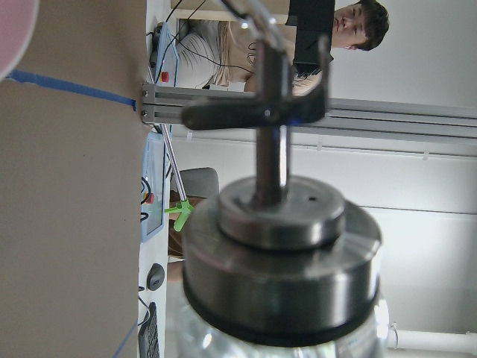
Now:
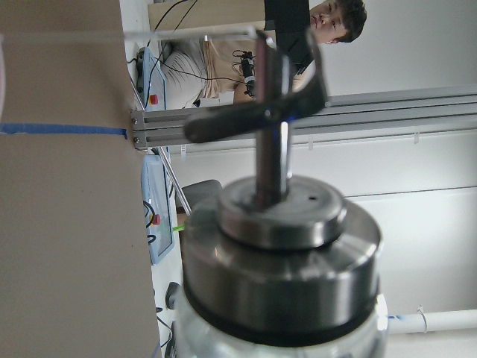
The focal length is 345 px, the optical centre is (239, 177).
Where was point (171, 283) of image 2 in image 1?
[154, 264]
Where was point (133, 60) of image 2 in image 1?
[150, 34]
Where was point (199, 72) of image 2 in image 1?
[213, 57]
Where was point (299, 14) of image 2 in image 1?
[323, 14]
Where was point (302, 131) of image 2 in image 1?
[313, 130]
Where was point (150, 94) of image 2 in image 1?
[162, 71]
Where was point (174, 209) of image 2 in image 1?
[168, 190]
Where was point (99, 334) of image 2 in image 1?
[80, 303]
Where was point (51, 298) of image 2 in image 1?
[38, 259]
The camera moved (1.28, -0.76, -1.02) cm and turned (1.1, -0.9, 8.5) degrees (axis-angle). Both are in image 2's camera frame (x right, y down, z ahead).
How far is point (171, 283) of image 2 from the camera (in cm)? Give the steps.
In image 1: (154, 264)
Lens distortion: small
Without the rotation = (154, 264) rotated by (-1.1, 0.9, -8.5) degrees = (174, 282)
Parallax in x = 174 - 171 = 3 px, too small to triangulate
Depth by eye ~ 115.8 cm
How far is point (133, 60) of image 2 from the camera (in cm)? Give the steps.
In image 1: (150, 34)
Lens distortion: small
Without the rotation = (150, 34) rotated by (-1.1, 0.9, -8.5) degrees = (137, 56)
Parallax in x = 137 - 133 = 4 px, too small to triangulate
Depth by eye ~ 97.0 cm
